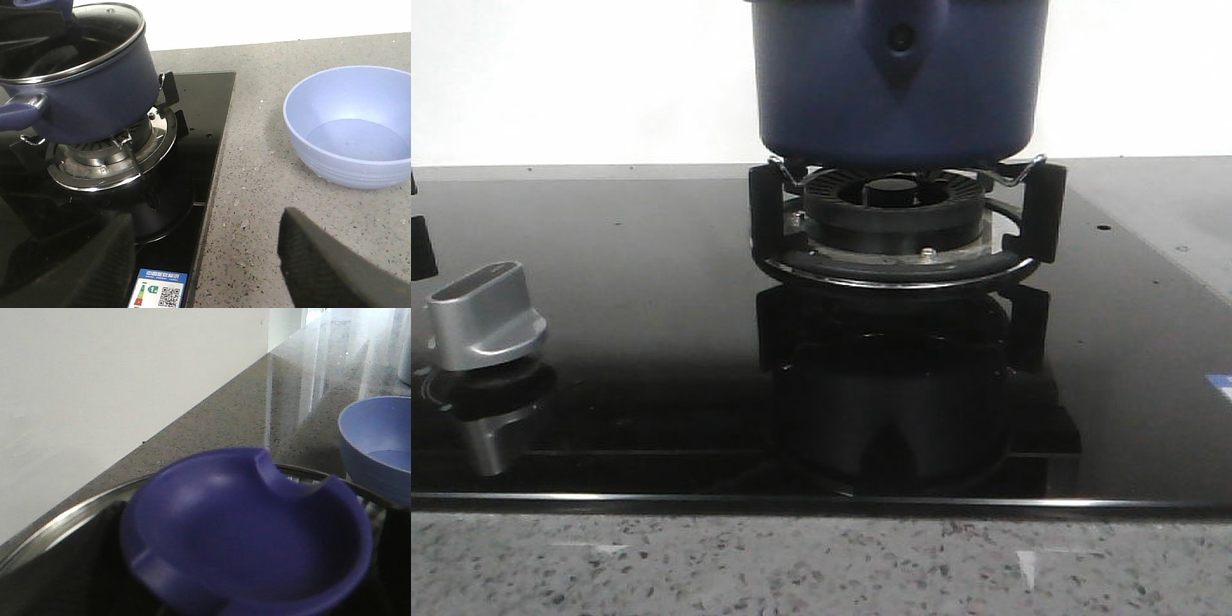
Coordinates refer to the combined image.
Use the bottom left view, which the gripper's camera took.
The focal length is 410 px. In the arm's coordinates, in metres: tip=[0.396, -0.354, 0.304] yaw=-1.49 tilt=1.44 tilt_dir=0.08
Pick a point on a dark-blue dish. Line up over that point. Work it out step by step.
Dark-blue dish: pixel (242, 536)
Where the gripper would land: (258, 532)
Error right in the picture ≈ -0.003 m
Error up in the picture ≈ -0.005 m
Picture right, in the arm's axes = (cos(yaw), sin(yaw)) = (cos(-1.49), sin(-1.49)) = (0.081, -0.997)
Picture up, in the arm's axes = (-sin(yaw), cos(yaw)) = (0.997, 0.081)
Move = error right × picture right + error up × picture up = -0.003 × (0.081, -0.997) + (-0.005) × (0.997, 0.081) = (-0.005, 0.003) m
Target = tip + move = (0.396, -0.354) + (-0.005, 0.003) = (0.391, -0.351) m
Length of the move = √((-0.005)² + 0.003²) = 0.006 m
Lined up before moving (within 0.02 m)? 0.006 < 0.02, so yes
